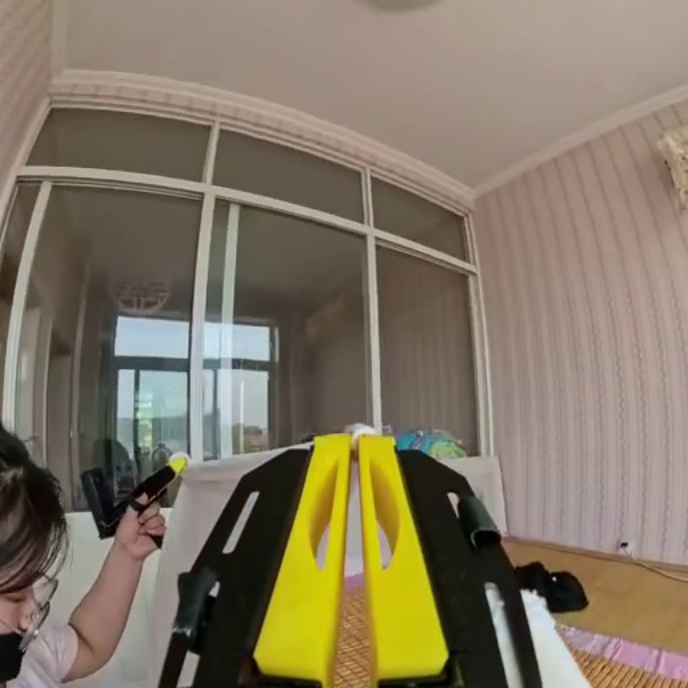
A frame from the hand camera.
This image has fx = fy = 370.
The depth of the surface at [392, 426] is 2.26 m.
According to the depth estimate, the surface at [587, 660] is 0.68 m from the camera.
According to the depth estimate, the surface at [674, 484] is 1.35 m from the camera.
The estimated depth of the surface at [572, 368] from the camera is 2.01 m.
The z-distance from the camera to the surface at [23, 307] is 1.25 m.
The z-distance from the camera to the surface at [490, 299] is 2.64 m.
